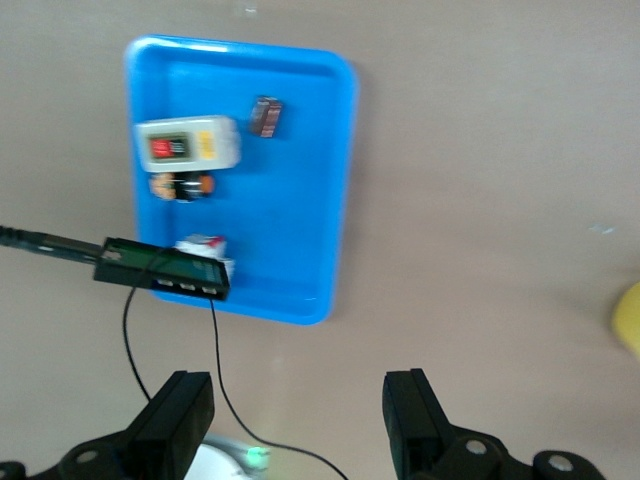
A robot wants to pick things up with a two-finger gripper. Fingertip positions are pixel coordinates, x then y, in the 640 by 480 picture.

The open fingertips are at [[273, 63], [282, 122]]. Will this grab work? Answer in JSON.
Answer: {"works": false, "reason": "blocked"}

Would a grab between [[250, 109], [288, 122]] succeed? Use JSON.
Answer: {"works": true}

